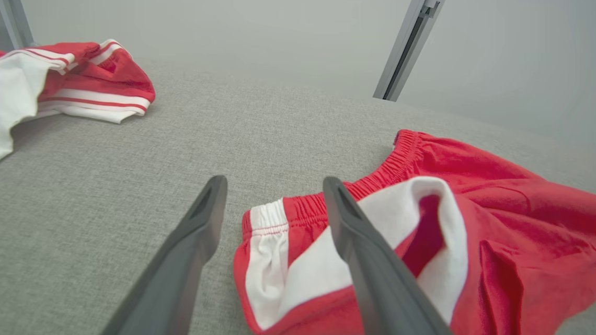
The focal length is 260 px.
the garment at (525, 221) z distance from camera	19.1 centimetres
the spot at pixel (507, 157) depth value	31.2 centimetres
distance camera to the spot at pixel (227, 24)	62.9 centimetres
